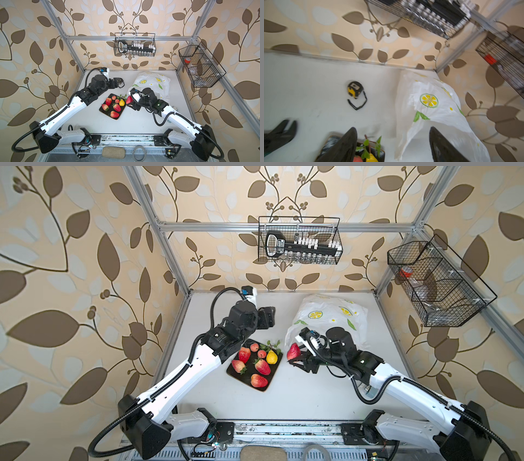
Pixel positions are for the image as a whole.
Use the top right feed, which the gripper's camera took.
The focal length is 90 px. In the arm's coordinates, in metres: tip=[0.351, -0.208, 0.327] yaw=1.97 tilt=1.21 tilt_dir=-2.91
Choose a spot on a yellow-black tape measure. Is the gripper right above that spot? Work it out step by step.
Yellow-black tape measure: pixel (355, 89)
Where the gripper would land: (358, 154)
Gap right in the picture ≈ -0.065 m
Gap up in the picture ≈ 0.214 m
Picture right, in the arm's axes = (cos(yaw), sin(yaw)) = (cos(1.97), sin(1.97)) = (-0.389, 0.921)
Picture up, in the arm's axes = (-sin(yaw), cos(yaw)) = (-0.921, -0.389)
Move = gap right · picture right + gap up · picture up = -0.065 · (-0.389, 0.921) + 0.214 · (-0.921, -0.389) = (-0.172, -0.143) m
New position = tip + move = (0.351, -0.208) + (-0.172, -0.143) = (0.179, -0.351) m
Distance to move = √((-0.172)² + (-0.143)²) = 0.224 m
Lined up (within 0.02 m)? 0.224 ≥ 0.02, so no
